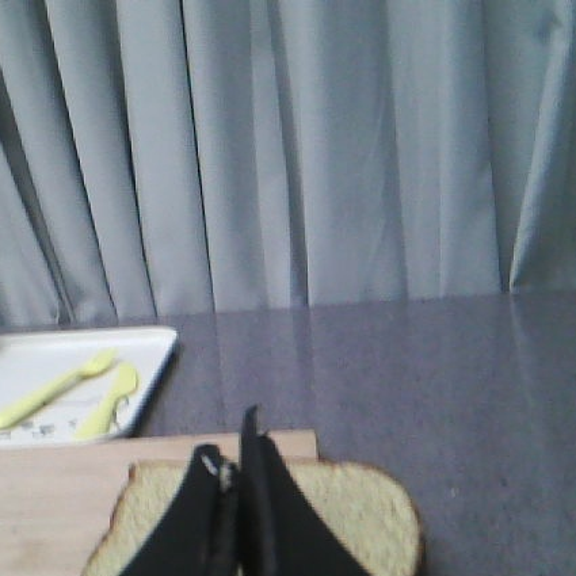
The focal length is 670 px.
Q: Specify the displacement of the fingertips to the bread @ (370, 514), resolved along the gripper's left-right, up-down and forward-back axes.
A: Shift 6.0 cm right, 11.7 cm down and 14.7 cm forward.
